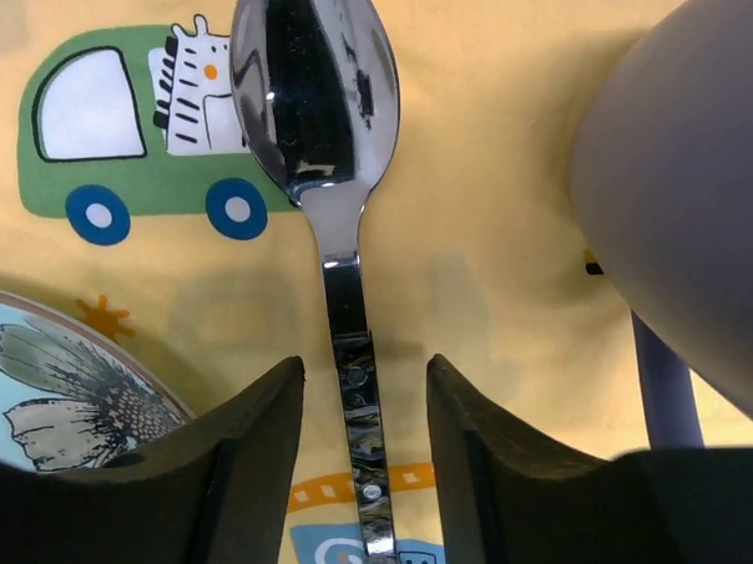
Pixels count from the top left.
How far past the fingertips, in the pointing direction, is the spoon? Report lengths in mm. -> 43
